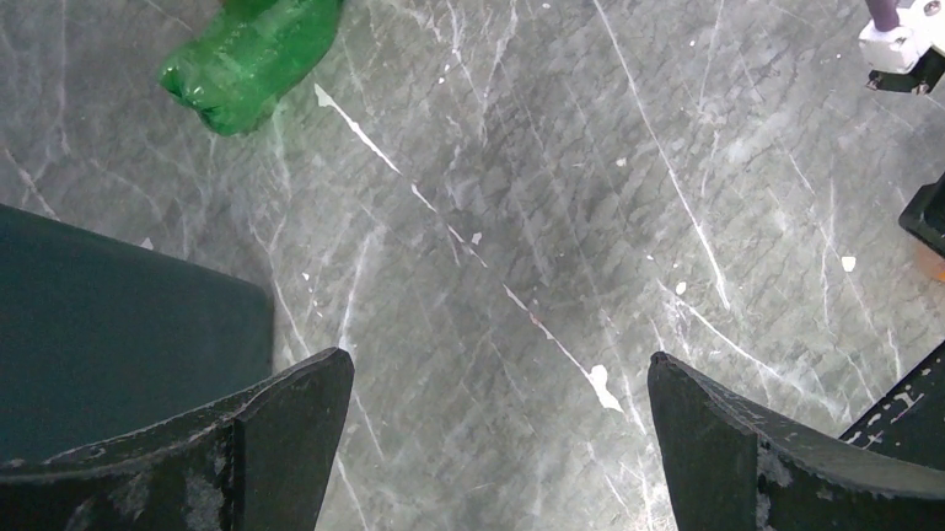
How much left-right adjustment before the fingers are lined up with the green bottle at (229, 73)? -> Left 19.1 cm.
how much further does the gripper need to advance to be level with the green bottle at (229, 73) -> 25.7 cm.
